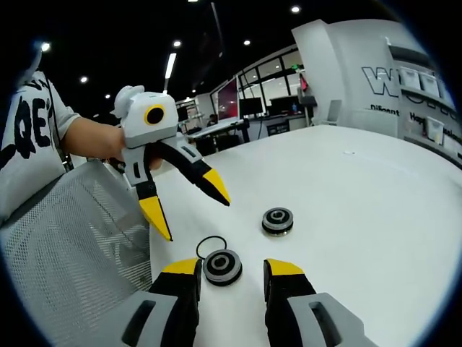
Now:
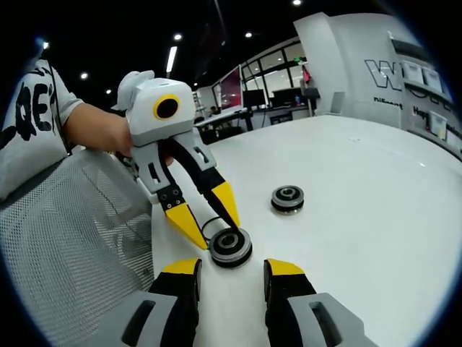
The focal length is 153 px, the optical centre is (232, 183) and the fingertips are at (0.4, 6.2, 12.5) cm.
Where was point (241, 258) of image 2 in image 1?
[232, 278]
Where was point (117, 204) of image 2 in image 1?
[113, 213]
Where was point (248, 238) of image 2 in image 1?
[238, 260]
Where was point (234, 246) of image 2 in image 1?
[226, 267]
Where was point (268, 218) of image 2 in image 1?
[259, 239]
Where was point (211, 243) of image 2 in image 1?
[205, 263]
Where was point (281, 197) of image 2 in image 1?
[271, 220]
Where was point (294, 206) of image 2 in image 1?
[283, 229]
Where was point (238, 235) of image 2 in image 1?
[229, 257]
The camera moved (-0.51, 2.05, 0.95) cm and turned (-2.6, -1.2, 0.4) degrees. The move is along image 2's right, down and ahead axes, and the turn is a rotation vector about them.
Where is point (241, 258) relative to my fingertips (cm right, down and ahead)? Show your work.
Same point in image 1: (232, 278)
Lens distortion: too large to triangulate
Estimated depth: about 12.5 cm
Right of the camera: about 0.8 cm
Down from the camera: about 6.7 cm
Offset = (right, down, depth) - fingertips = (0.8, 6.7, 12.5) - (0.4, 6.2, 12.5) = (0.4, 0.5, 0.0) cm
Between the fingers? yes
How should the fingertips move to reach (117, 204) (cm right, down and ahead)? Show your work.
Same point in image 1: (113, 213)
Lens distortion: too large to triangulate
Estimated depth: about 22.5 cm
Right of the camera: about -21.7 cm
Down from the camera: about 4.0 cm
Offset = (right, down, depth) - fingertips = (-21.7, 4.0, 22.5) - (0.4, 6.2, 12.5) = (-22.1, -2.2, 10.0) cm
Between the fingers? no
